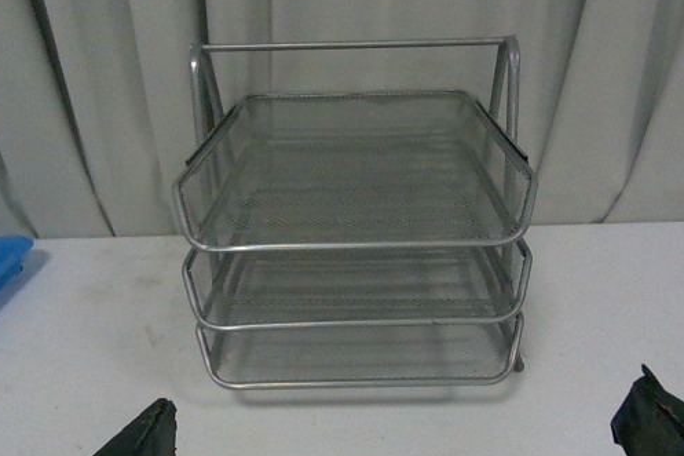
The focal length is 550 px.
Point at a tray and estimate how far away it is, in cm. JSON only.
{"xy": [383, 168], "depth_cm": 69.4}
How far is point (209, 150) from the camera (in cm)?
45.6
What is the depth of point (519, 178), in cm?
42.0
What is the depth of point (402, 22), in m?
0.597
